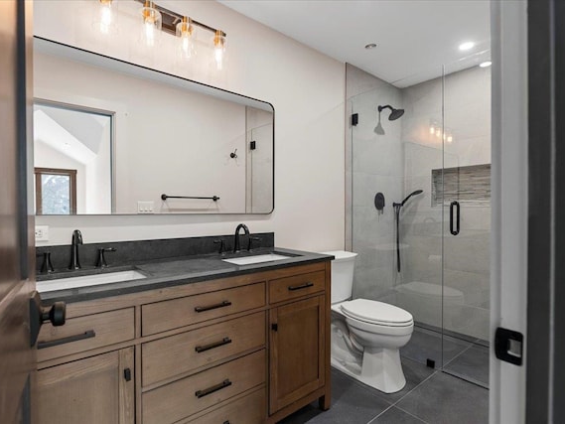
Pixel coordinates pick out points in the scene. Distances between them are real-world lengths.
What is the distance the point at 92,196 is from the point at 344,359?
208 cm

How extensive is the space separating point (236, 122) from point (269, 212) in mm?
677

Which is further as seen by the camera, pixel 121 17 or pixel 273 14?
pixel 273 14

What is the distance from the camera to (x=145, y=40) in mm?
1748

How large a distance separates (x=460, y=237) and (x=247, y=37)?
2360mm

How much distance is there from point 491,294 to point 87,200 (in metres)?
1.70

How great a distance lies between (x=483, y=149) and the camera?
2573mm

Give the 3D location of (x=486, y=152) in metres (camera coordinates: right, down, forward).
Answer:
(1.62, -0.48, 2.53)

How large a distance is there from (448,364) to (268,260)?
1706mm

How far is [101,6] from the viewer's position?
5.25ft

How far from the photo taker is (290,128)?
2459 mm

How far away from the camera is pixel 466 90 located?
270cm

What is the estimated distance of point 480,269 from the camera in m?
2.67

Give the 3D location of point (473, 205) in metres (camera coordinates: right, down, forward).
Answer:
(1.59, -0.06, 2.65)

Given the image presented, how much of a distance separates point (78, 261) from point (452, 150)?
2.84 metres

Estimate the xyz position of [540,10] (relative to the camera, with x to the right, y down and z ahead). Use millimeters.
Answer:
(384, -300, 474)

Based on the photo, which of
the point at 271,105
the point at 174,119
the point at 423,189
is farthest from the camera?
the point at 423,189

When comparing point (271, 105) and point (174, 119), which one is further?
point (271, 105)

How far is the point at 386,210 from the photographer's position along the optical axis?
10.2ft

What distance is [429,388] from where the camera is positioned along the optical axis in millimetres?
2134

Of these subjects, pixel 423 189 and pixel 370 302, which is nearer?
pixel 370 302

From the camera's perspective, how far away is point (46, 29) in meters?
1.45

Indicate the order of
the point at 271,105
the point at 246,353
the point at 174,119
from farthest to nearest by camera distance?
the point at 271,105 > the point at 174,119 > the point at 246,353
